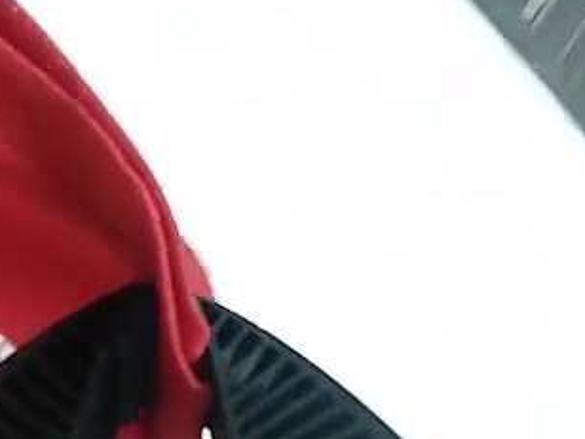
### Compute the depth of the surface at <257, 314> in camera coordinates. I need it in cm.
28.9 cm.

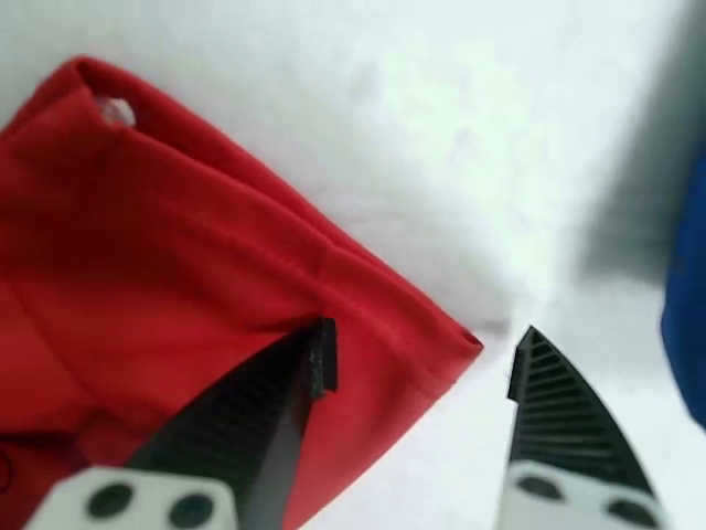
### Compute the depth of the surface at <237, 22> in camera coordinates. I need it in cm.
8.6 cm.

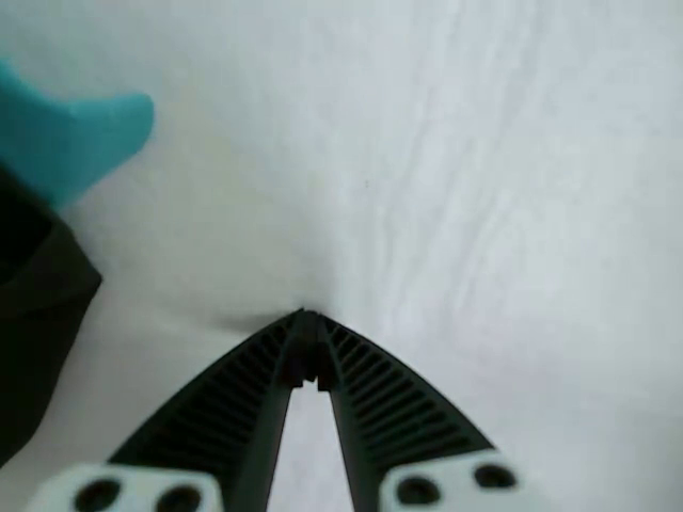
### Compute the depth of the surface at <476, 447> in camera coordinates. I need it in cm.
8.5 cm.

